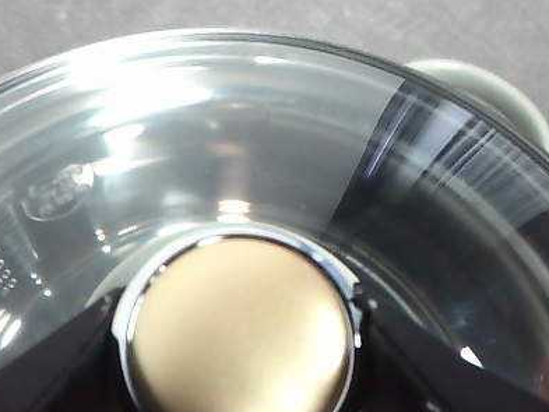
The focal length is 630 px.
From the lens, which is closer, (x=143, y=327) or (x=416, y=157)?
(x=143, y=327)

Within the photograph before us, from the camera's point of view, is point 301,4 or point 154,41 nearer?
point 154,41

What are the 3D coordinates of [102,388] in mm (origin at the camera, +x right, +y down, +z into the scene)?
(-31, 33, 115)

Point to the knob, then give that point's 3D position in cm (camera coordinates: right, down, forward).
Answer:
(240, 352), at (-0.6, 2.5, 11.1)

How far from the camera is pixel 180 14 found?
40.6cm

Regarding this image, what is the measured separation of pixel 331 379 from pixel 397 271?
122mm

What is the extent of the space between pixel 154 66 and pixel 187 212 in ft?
0.177

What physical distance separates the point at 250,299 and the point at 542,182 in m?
0.126

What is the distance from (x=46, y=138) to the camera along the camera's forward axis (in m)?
0.208

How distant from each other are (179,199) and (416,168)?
0.276 ft

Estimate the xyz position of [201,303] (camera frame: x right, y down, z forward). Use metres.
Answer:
(-0.013, 0.018, 0.114)

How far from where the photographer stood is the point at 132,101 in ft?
0.711

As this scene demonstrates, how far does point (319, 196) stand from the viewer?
0.229m

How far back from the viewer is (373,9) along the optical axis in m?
0.425

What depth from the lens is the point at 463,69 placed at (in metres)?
0.253

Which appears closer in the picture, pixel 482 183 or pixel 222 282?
pixel 222 282

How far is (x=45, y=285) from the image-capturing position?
0.716 ft

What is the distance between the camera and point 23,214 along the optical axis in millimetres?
208
